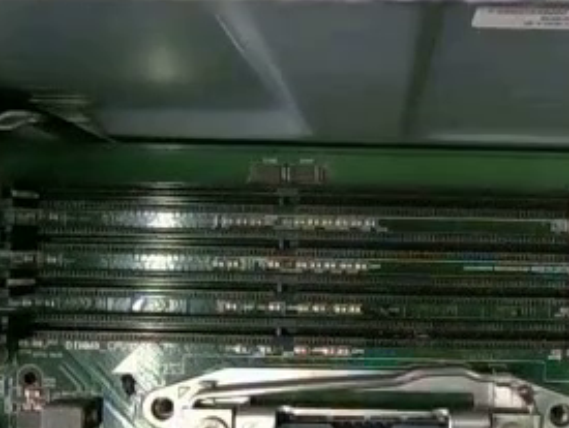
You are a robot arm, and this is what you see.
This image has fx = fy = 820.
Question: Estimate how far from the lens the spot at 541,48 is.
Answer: roughly 104 mm

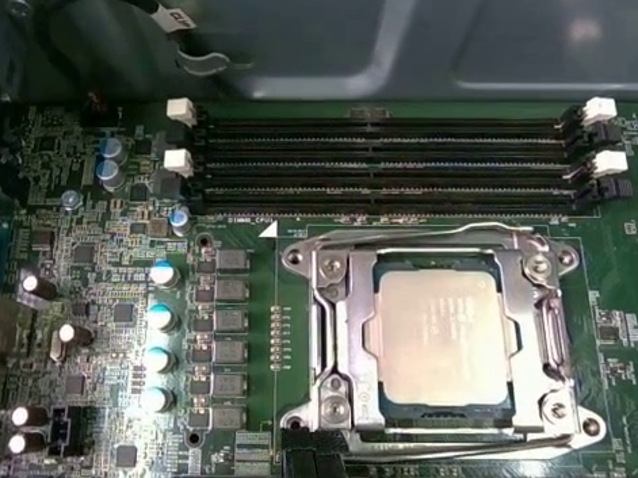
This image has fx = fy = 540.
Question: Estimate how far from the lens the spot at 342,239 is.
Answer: roughly 189 mm

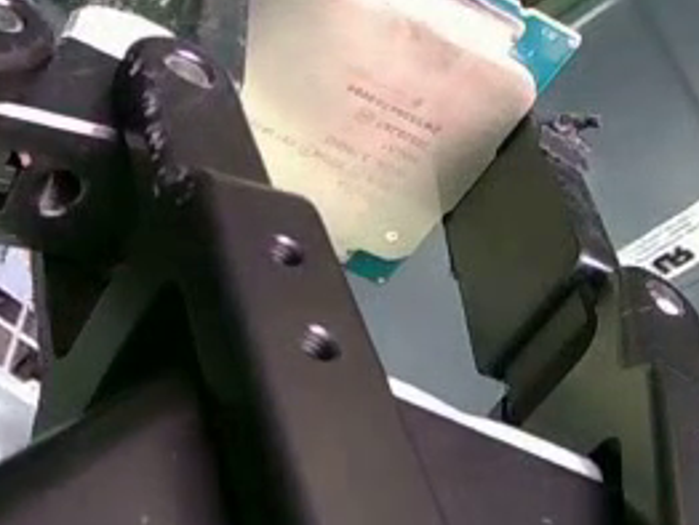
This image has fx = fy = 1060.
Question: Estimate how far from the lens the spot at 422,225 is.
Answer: roughly 161 mm

